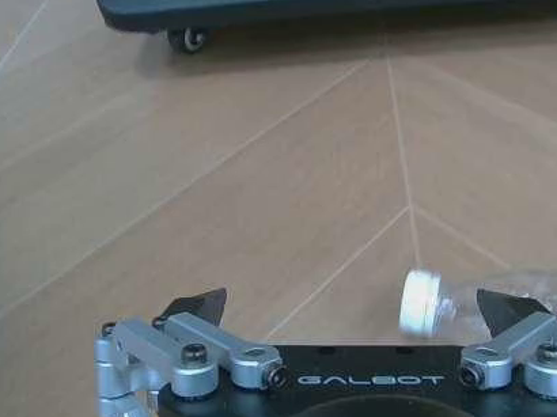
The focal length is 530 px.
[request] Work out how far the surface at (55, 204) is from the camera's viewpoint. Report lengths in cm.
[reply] The camera is 41.8cm from the surface at (55, 204).
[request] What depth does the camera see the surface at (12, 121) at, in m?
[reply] Maybe 0.495m.
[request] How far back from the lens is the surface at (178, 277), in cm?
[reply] The depth is 35.8cm.
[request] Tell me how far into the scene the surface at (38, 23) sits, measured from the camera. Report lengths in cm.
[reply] Approximately 61.0cm.
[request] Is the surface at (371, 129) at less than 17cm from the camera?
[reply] No.
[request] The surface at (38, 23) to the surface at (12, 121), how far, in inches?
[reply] Straight line: 6.9in.
